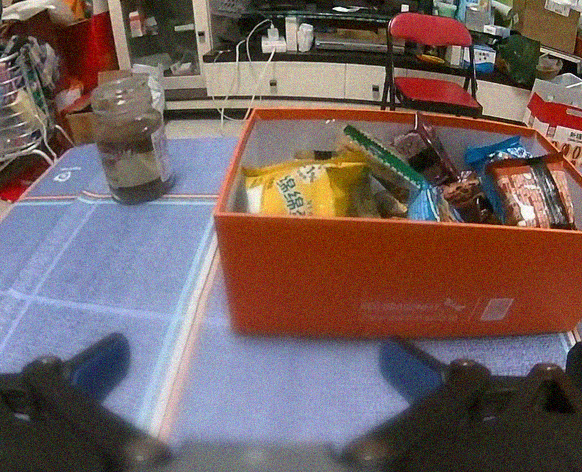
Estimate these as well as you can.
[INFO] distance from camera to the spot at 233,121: 5 feet.
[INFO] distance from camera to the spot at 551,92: 4 feet.
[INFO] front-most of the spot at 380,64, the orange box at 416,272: The orange box at 416,272.
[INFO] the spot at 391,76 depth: 4 feet.
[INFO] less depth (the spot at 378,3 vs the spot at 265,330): The spot at 265,330.
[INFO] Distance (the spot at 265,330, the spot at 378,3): 6 feet.
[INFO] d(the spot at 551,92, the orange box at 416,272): 5 feet.
